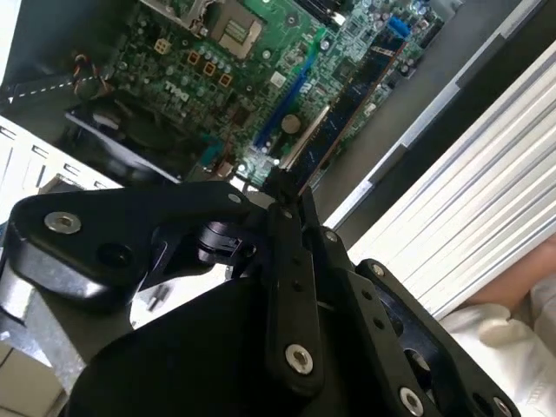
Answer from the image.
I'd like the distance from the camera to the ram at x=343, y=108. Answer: 14.2 cm.
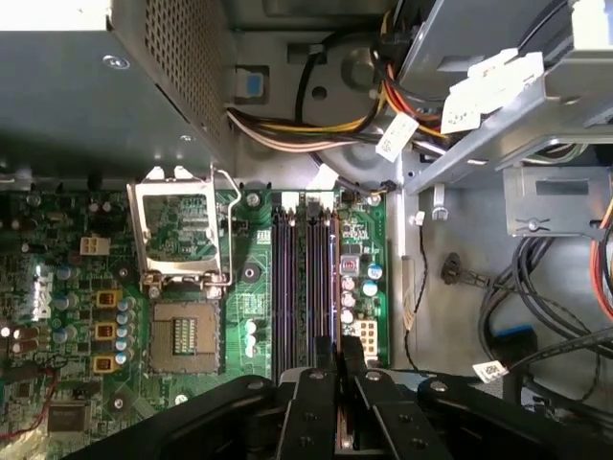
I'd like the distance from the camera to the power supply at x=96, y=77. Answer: 10.9 cm.
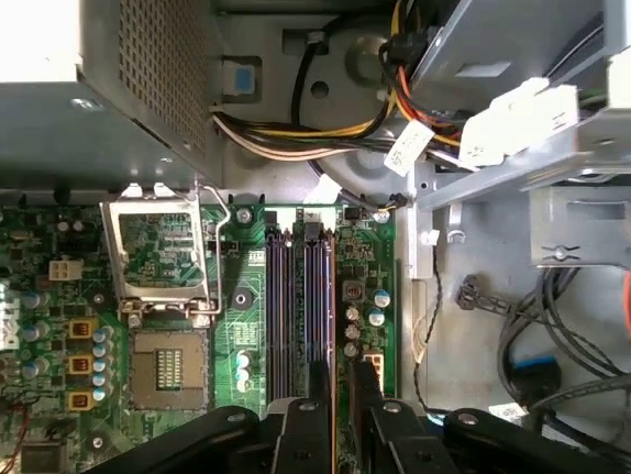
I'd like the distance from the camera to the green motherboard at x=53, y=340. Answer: 22.3 cm.
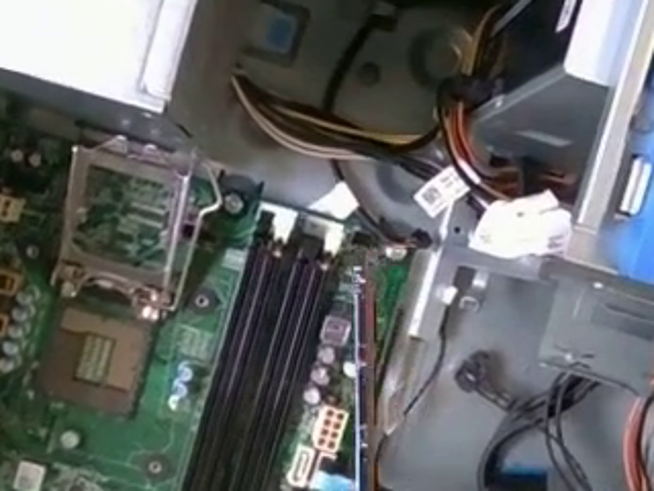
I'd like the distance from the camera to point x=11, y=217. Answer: 33.1 cm.
